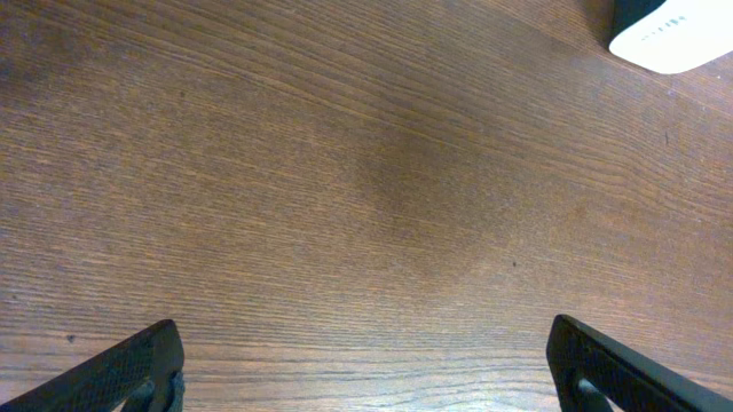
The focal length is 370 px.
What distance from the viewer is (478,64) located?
0.259 m

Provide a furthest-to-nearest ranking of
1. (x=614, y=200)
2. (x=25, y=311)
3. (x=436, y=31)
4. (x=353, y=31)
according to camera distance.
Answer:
(x=614, y=200)
(x=436, y=31)
(x=353, y=31)
(x=25, y=311)

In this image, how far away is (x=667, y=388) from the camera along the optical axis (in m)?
0.063

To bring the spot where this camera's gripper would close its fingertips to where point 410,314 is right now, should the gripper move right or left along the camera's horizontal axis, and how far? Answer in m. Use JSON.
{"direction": "right", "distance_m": 0.028}

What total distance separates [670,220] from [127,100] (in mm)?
417

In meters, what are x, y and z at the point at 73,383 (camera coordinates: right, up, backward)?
(-0.050, -0.030, -0.063)

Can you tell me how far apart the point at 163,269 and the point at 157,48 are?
0.114 m

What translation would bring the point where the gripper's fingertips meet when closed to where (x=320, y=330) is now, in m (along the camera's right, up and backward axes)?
(-0.027, -0.037, -0.120)

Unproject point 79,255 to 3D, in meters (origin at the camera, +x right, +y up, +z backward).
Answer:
(-0.138, -0.023, -0.177)

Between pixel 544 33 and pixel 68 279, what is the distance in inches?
13.39

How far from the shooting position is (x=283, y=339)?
0.682ft

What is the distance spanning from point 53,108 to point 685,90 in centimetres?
47.1

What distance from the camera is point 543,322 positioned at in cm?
27.2

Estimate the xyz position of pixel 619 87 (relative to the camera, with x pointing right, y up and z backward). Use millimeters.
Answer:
(209, 100, -307)

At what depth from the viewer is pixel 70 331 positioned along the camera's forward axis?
17.4cm

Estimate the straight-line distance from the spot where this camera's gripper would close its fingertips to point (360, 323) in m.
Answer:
0.133

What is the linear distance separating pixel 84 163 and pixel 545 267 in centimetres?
29.3

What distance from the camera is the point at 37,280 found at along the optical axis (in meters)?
0.171

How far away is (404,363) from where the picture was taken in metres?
0.232

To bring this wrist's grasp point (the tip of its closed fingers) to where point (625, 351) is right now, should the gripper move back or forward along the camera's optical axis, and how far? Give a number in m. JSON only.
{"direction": "back", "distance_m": 0.019}

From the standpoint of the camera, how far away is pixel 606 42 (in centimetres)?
30.3

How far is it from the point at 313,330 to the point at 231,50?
163 mm

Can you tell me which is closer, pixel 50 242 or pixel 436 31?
pixel 50 242

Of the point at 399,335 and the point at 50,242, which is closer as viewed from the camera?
the point at 50,242

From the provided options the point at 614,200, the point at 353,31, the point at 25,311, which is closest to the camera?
the point at 25,311

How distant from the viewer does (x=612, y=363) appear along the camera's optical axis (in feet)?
0.238

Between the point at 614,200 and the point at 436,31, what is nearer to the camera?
the point at 436,31
